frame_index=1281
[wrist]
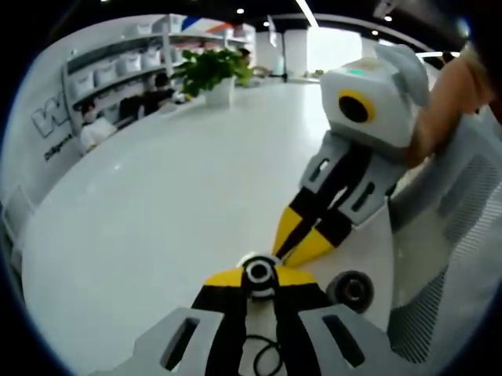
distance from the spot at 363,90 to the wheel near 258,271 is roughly 5.6 in
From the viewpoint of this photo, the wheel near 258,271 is 4.6 in away.
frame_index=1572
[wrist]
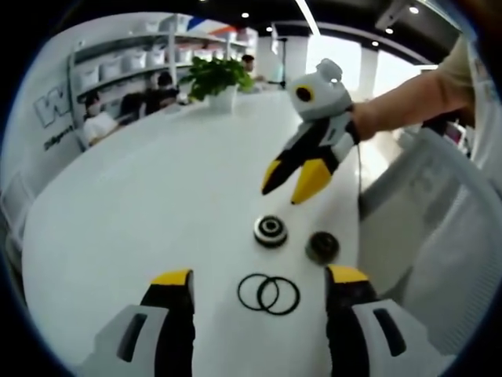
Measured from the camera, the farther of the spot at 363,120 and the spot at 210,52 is the spot at 210,52.
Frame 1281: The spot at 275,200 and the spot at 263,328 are 5.7 in apart.
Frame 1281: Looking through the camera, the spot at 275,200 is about 8.1 in away.
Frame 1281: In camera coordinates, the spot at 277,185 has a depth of 9.0 in.
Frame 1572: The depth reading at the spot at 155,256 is 7.1 in.
